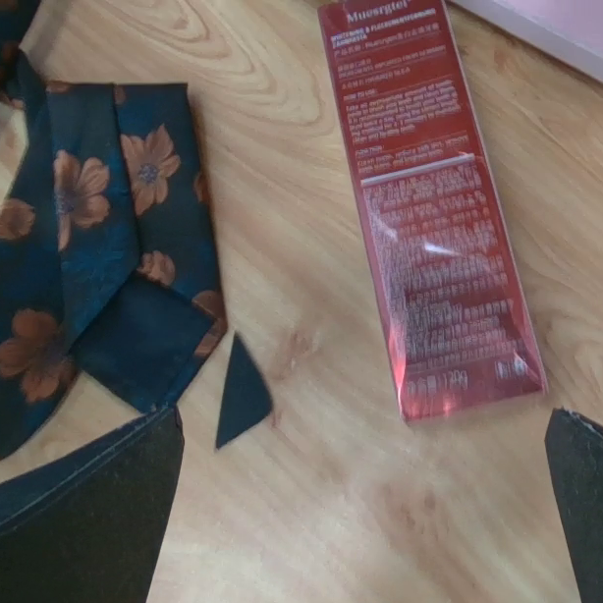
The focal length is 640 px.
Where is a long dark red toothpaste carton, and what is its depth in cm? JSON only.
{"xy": [465, 359], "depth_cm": 23.9}
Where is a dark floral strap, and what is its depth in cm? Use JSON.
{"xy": [85, 296], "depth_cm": 29.9}
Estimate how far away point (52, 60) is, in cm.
35.5
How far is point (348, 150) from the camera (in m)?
0.269
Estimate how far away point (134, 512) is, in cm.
12.1
